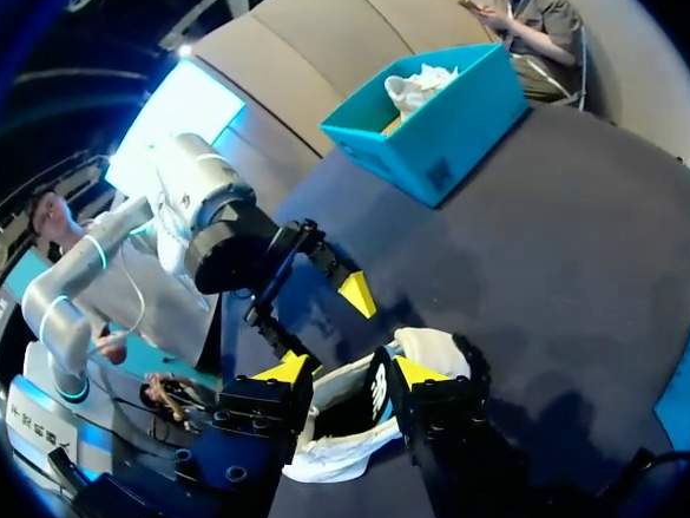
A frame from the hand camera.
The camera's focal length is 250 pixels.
> Is the surface at (392, 149) more distant from the camera than 0.2 m? True or false?
true
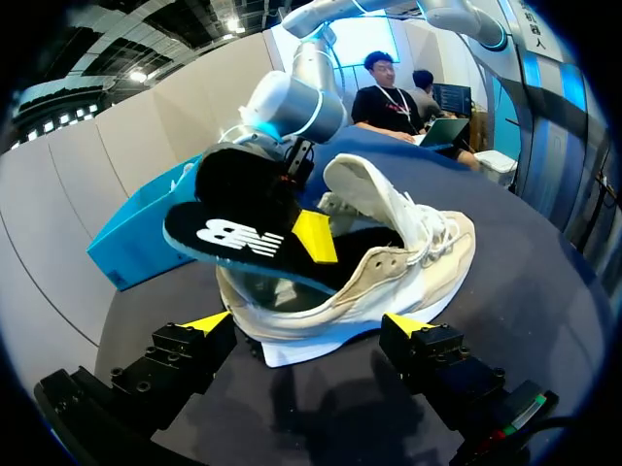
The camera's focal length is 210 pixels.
> Is the surface at (445, 277) more distant from the camera than 0.07 m? True or false?
true
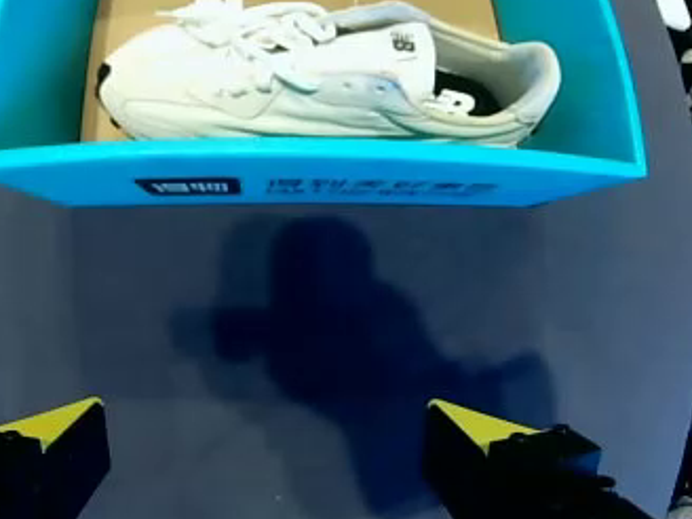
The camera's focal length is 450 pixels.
> Is the surface at (319, 53) more distant from the camera than 0.1 m? True or false?
true
